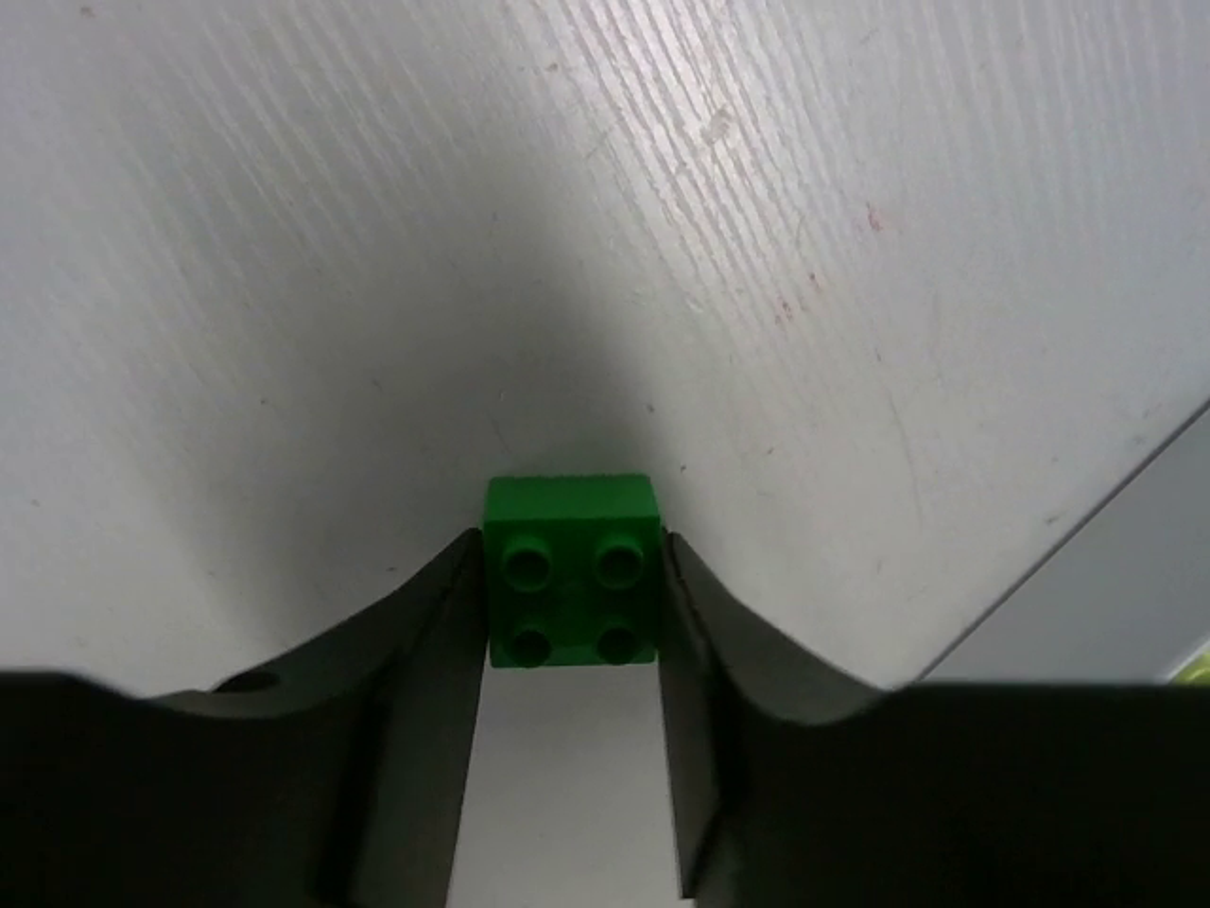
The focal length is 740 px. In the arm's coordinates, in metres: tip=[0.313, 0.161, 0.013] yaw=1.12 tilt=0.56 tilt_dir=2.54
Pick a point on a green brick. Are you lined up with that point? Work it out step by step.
Green brick: pixel (571, 568)
Spot straight below the gripper: (574, 547)
Gap right in the picture ≈ -0.001 m
Gap up in the picture ≈ 0.004 m
Picture right, in the arm's axes = (cos(yaw), sin(yaw)) = (cos(1.12), sin(1.12)) = (0.436, 0.900)
Picture up, in the arm's axes = (-sin(yaw), cos(yaw)) = (-0.900, 0.436)
Move = gap right * picture right + gap up * picture up = -0.001 * (0.436, 0.900) + 0.004 * (-0.900, 0.436) = (-0.004, 0.001) m
New position = tip + move = (0.313, 0.161) + (-0.004, 0.001) = (0.309, 0.162) m
Distance to move = sqrt((-0.004)^2 + 0.001^2) = 0.004 m
Lined up (within 0.02 m)? 0.004 < 0.02, so yes
